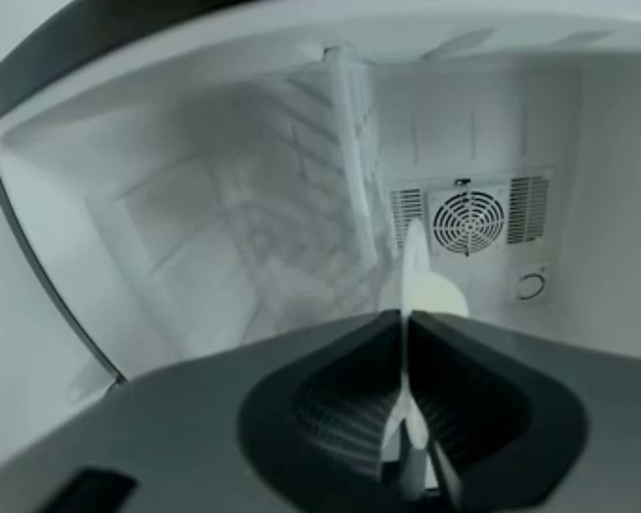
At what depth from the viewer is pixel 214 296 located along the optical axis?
0.931ft

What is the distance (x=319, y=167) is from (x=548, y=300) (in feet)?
1.172

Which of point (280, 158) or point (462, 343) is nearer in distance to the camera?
point (462, 343)

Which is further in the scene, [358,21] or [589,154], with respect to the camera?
[589,154]

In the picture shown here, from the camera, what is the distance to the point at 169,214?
22.8cm

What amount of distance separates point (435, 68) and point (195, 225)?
0.257 meters

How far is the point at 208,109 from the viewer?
0.249 meters

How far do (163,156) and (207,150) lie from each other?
0.177 ft

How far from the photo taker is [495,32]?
0.051 meters

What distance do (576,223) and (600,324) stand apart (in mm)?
120

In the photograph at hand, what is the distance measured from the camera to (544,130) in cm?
19.8

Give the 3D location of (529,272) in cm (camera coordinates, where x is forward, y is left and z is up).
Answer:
(30.6, -26.1, -3.6)

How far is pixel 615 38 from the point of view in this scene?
0.122ft

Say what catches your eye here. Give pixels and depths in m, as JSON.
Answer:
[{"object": "round fan grille", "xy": [469, 223], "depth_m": 0.274}]

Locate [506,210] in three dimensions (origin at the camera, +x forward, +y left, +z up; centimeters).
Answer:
(26.0, -19.9, 4.1)

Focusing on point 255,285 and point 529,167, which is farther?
point 255,285

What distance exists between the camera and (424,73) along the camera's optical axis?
200mm

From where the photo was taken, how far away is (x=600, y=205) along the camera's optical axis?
7.39 inches
